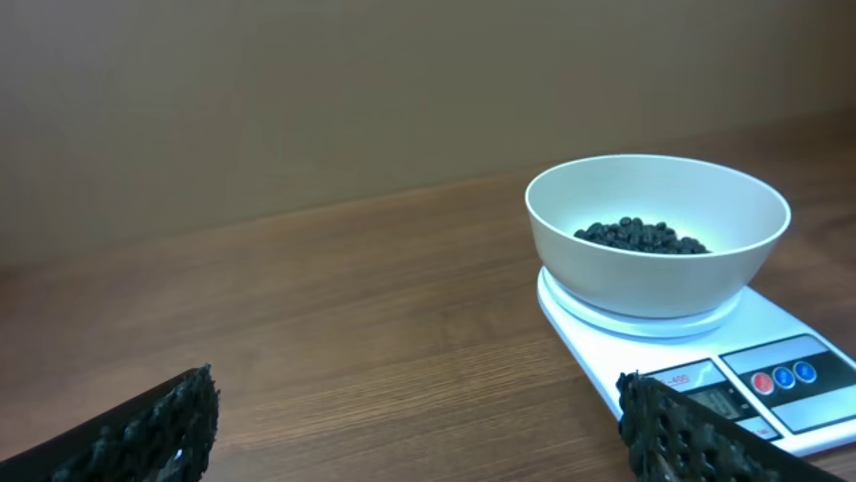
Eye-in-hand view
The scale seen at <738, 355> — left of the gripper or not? No.
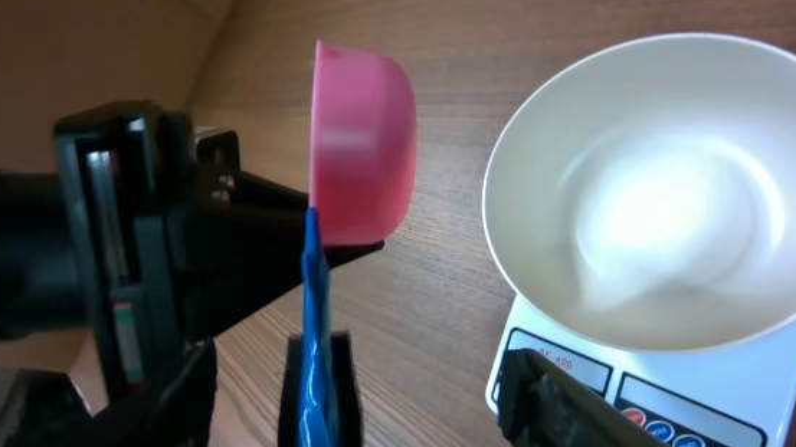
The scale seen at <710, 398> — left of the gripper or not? No.
